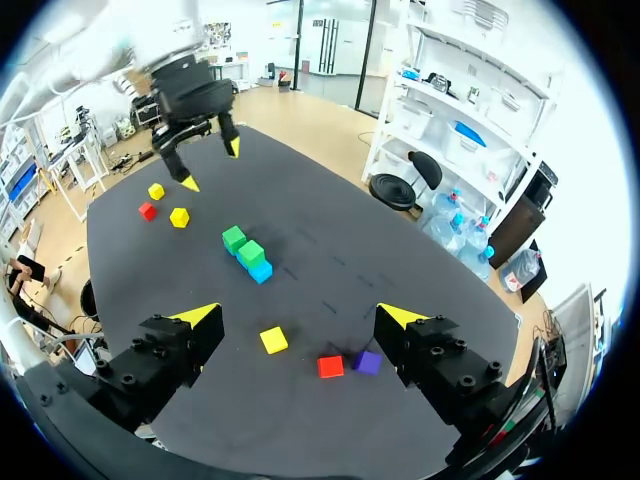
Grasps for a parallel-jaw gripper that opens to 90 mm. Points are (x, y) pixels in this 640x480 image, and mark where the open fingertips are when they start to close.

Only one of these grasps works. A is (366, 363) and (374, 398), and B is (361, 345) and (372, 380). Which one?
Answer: B

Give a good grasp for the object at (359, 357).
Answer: [[349, 359], [379, 368]]

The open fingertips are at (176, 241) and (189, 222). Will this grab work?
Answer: No

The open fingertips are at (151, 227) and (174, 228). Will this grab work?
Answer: No

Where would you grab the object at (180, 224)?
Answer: [[169, 219], [193, 221]]

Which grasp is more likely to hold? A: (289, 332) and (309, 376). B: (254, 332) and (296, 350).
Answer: B

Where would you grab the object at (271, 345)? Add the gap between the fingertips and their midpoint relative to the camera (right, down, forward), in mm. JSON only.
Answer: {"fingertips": [[259, 348], [290, 336]], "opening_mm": 52, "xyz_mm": [-46, 163, 281]}

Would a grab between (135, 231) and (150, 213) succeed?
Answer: No

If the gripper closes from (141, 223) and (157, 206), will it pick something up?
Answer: Yes

